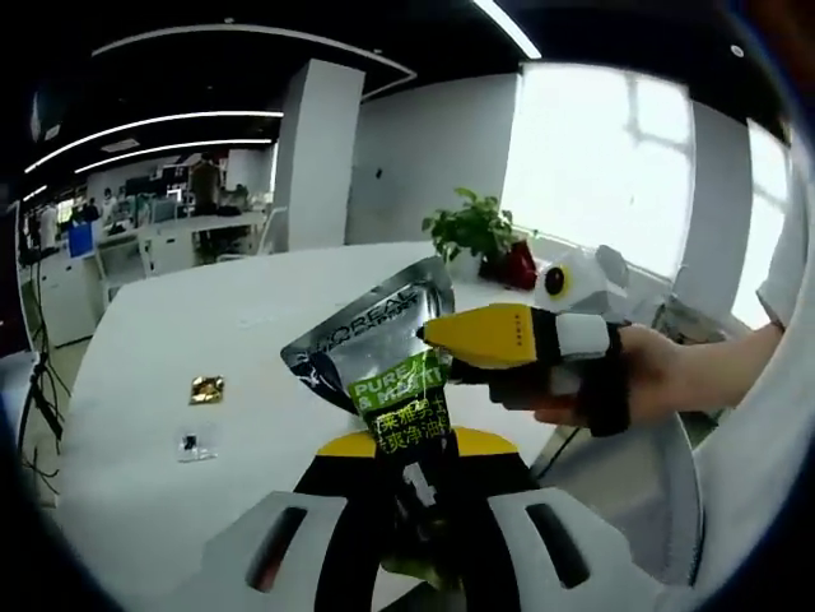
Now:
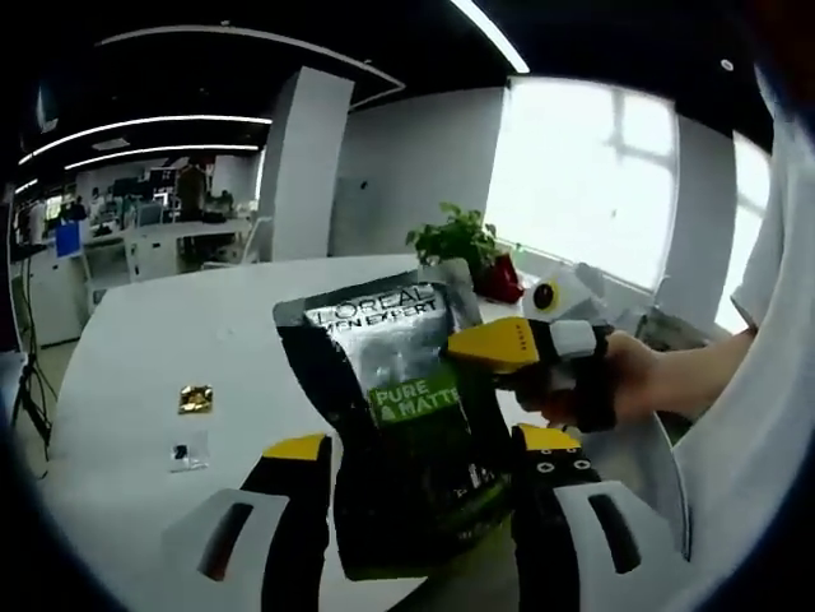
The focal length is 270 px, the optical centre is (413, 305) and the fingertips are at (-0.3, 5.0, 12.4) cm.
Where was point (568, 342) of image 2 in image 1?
[575, 341]
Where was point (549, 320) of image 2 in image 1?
[557, 311]
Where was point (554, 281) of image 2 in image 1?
[566, 265]
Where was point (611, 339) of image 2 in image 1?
[627, 335]
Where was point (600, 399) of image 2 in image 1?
[614, 399]
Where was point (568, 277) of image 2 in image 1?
[581, 262]
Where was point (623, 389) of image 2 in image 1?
[639, 388]
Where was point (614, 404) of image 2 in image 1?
[628, 405]
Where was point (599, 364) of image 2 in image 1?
[612, 362]
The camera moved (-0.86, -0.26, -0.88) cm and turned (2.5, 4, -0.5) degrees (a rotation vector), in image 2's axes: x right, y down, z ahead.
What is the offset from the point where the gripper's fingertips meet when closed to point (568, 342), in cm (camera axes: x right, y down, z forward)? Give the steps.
Same point in image 1: (575, 341)
Lens distortion: too large to triangulate
Depth by eye ≈ 13.9 cm
Right of the camera ≈ 9.1 cm
Down from the camera ≈ 2.2 cm
Offset = (right, down, depth) - fingertips = (9.1, 2.2, 13.9) - (-0.3, 5.0, 12.4) = (9.4, -2.8, 1.5) cm
Between the fingers? no
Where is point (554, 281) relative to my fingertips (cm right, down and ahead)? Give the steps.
Same point in image 1: (566, 265)
Lens distortion: too large to triangulate
Depth by eye ≈ 21.4 cm
Right of the camera ≈ 12.4 cm
Down from the camera ≈ -2.1 cm
Offset = (right, down, depth) - fingertips = (12.4, -2.1, 21.4) - (-0.3, 5.0, 12.4) = (12.7, -7.1, 9.0) cm
Between the fingers? no
